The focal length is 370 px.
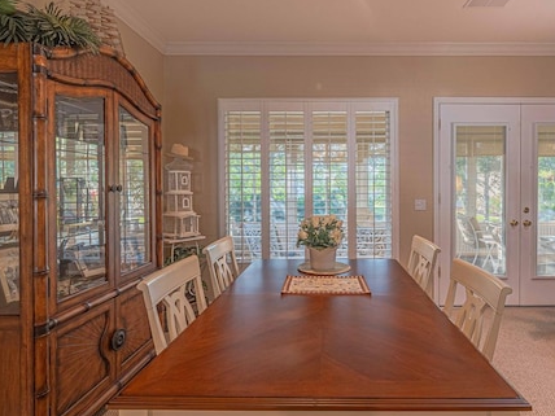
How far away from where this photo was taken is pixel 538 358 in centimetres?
255

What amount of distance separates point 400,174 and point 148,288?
277 centimetres

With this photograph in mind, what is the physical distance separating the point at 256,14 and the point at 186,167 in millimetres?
1534

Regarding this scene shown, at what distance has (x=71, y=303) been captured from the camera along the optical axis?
1911mm

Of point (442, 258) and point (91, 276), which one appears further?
point (442, 258)

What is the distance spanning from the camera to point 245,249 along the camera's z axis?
3.77 metres

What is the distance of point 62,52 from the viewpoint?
69.9 inches

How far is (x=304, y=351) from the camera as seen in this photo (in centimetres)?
122

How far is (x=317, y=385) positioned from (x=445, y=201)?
9.83 ft

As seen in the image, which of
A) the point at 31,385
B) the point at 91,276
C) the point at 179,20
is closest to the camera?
the point at 31,385

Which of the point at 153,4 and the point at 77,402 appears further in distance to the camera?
the point at 153,4

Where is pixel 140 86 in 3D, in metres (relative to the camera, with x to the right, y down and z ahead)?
(-0.85, -0.78, 2.46)

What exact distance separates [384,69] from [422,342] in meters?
2.99

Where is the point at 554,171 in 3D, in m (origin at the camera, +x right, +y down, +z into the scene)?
(2.76, -0.36, 3.35)

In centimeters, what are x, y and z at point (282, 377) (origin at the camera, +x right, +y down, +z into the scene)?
(2, 47, 107)

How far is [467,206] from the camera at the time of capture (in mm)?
3506

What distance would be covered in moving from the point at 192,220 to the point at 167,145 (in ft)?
2.71

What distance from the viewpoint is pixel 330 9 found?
2.81 meters

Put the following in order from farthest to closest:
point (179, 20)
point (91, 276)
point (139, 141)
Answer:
1. point (179, 20)
2. point (139, 141)
3. point (91, 276)

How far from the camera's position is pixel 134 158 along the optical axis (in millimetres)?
2483

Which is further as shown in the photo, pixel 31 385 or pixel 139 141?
pixel 139 141

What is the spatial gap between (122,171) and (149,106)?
0.55 meters

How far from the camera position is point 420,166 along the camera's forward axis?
3.53 metres
